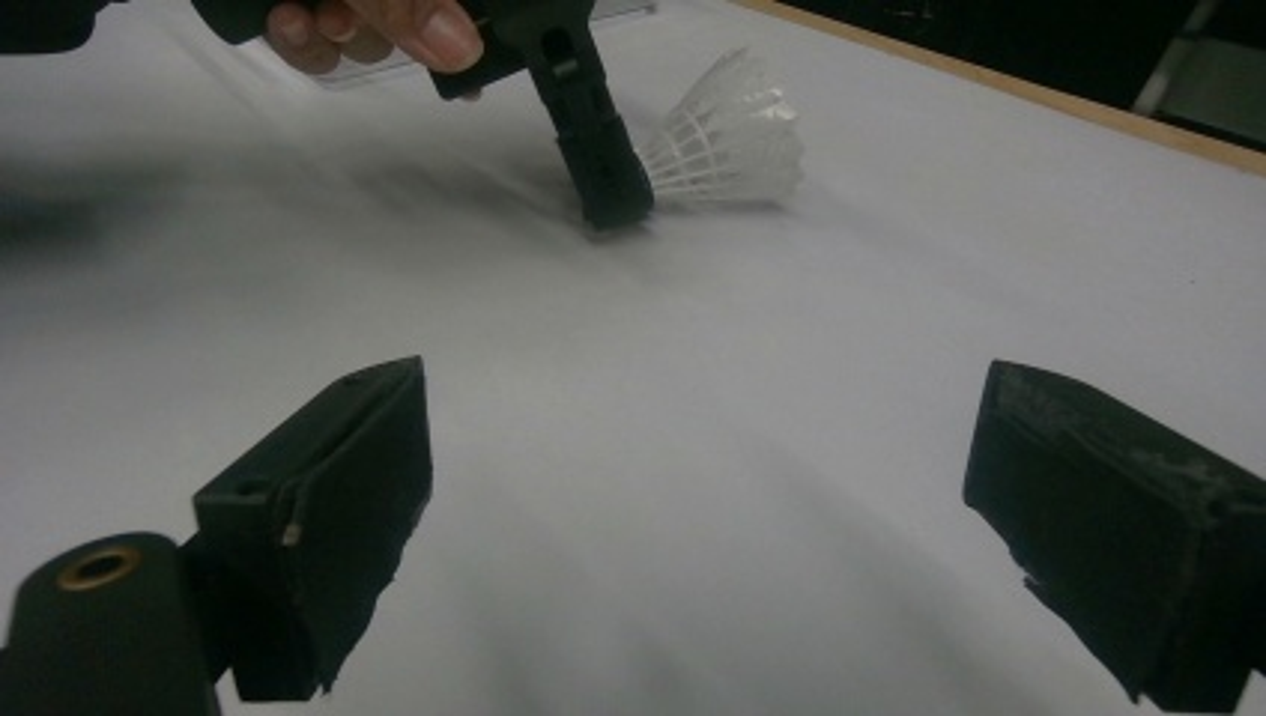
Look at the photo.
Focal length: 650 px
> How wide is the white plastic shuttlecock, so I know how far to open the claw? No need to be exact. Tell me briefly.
To grasp the white plastic shuttlecock, the gripper must open about 5 centimetres.
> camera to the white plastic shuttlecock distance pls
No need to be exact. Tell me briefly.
The white plastic shuttlecock sits 25 centimetres from the camera.
